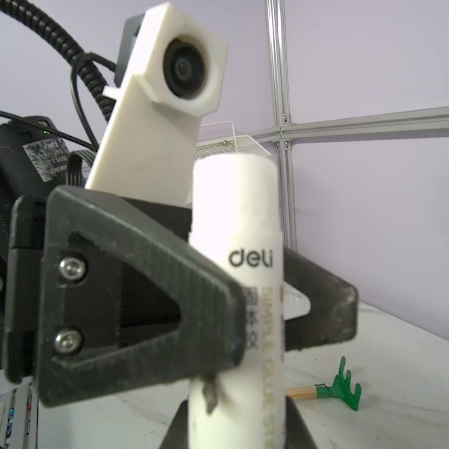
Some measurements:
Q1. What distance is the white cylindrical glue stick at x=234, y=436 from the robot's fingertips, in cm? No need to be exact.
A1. 4 cm

